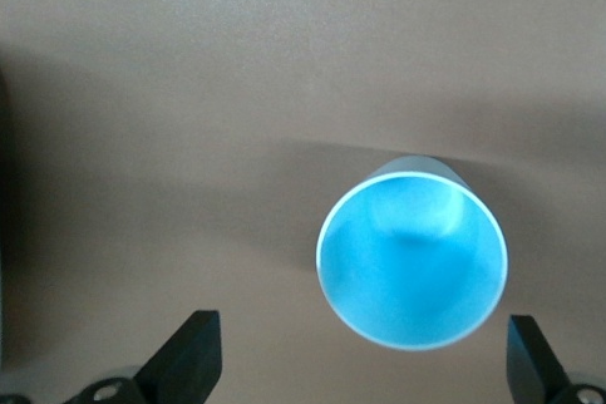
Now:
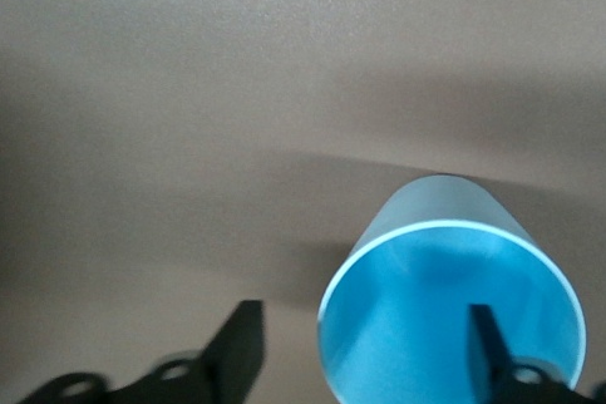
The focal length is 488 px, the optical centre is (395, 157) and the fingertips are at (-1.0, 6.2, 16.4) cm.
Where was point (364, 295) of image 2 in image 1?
[352, 238]
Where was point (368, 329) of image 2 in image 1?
[357, 264]
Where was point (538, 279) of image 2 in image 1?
[484, 230]
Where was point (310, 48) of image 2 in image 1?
[310, 59]
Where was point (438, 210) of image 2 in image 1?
[409, 168]
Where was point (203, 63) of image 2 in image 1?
[227, 73]
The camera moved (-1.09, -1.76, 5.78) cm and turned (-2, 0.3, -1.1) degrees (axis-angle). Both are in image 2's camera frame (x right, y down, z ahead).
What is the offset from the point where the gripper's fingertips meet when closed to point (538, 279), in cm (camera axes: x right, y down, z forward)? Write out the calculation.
In image 1: (484, 230)
Lens distortion: small
Without the rotation = (484, 230) rotated by (2, -0.3, 1.1) degrees = (480, 214)
Shift in y = 214 - 279 = -65 px
Pixels from centre = 214 - 157 = 57 px
Depth = (focal length * move down - pixels from centre * move ahead) / shift = (488 * (-1.76) - 57 * 5.78) / (-65) = (-858.88 - 329.46) / (-65) = -1188.34 / (-65) = 18.3 cm
Right of the camera = (x - centre x) * depth / focal length = (538 - 395) * 18.3 / 488 = 5.4 cm
Down from the camera = (y - centre y) * depth / focal length = (279 - 157) * 18.3 / 488 = 4.6 cm
Offset = (right, down, depth) - fingertips = (5.4, 4.6, 18.3) - (-1.0, 6.2, 16.4) = (6.4, -1.6, 1.9) cm
Is that point where the fingertips would close? no
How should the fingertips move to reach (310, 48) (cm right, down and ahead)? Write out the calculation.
In image 1: (310, 59)
Lens distortion: small
Without the rotation = (310, 59) rotated by (2, -0.3, 1.1) degrees = (309, 39)
Shift in y = 39 - 48 = -9 px, too small to triangulate
Estimated depth: about 20.4 cm
Right of the camera = (x - centre x) * depth / focal length = (310 - 395) * 20.4 / 488 = -3.6 cm
Down from the camera = (y - centre y) * depth / focal length = (48 - 157) * 20.4 / 488 = -4.6 cm
Offset = (right, down, depth) - fingertips = (-3.6, -4.6, 20.4) - (-1.0, 6.2, 16.4) = (-2.6, -10.8, 4.0) cm
Is that point where the fingertips would close? no
